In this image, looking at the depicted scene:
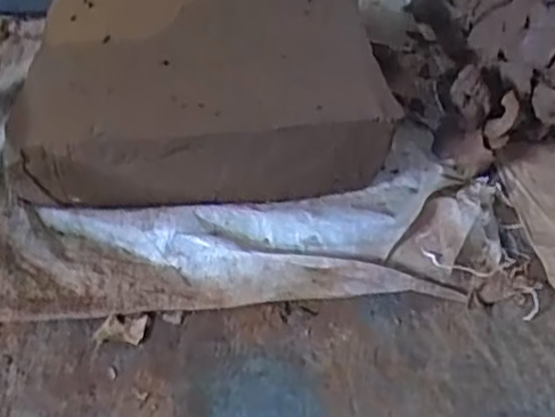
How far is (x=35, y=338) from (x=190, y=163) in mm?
192

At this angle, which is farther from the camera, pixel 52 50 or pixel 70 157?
pixel 52 50

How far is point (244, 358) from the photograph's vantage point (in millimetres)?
562

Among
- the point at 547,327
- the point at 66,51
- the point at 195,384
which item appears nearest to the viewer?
the point at 195,384

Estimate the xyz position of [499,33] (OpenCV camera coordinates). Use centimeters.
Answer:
(25.7, -20.2, 83.2)

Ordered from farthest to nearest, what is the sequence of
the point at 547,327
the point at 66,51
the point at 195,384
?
the point at 66,51
the point at 547,327
the point at 195,384

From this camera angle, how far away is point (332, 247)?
0.628 metres

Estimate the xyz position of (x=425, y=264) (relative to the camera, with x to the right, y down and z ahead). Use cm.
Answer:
(12.9, 4.9, 62.6)

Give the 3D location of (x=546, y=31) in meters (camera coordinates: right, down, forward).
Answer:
(0.282, -0.186, 0.755)

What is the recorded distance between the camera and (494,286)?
622 mm

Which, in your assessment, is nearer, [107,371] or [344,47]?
[107,371]

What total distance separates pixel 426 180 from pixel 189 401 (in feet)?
1.056

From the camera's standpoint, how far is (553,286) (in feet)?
2.049

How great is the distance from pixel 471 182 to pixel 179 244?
289mm

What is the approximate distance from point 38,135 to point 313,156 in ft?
0.766

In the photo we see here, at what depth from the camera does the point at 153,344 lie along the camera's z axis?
57.2 centimetres

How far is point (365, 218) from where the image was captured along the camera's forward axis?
0.644 meters

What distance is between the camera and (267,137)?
1.977ft

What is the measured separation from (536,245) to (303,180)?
0.221 meters

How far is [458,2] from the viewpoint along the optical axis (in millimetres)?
868

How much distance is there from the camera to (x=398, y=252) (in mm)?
635

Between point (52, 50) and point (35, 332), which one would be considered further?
point (52, 50)

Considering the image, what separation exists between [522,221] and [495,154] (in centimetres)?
7.1
